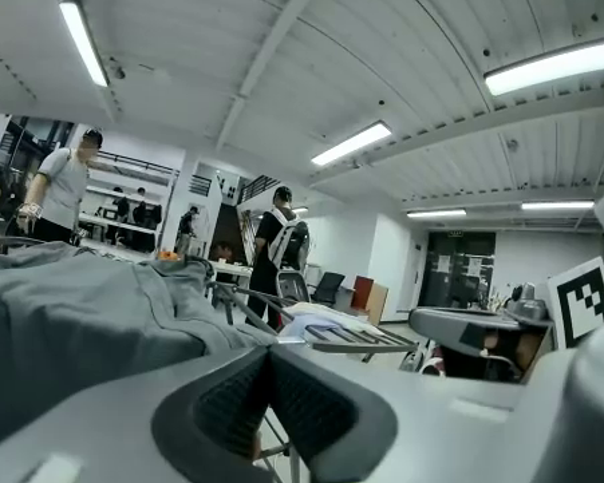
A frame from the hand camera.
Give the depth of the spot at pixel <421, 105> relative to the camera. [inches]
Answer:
Close to 73.3 inches.
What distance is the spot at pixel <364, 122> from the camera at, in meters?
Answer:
That's 2.388 meters.
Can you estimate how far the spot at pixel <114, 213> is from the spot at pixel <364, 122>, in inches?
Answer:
About 145.9 inches, straight-line.
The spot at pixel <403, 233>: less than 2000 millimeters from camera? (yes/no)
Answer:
no
